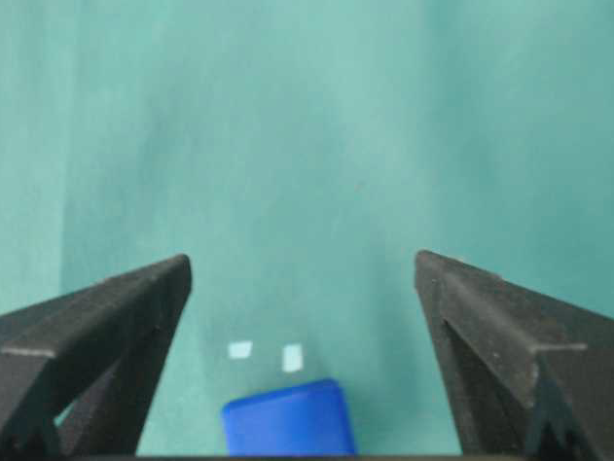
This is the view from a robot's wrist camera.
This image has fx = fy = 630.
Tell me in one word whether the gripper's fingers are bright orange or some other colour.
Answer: Black
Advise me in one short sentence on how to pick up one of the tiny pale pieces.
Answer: Close the fingers gently around its sides, keeping the tips just above the cloth.
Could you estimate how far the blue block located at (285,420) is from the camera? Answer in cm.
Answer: 22.5 cm
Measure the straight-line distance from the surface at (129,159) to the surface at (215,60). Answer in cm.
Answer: 5.4 cm
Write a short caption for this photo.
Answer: Gripper above small objects on cloth
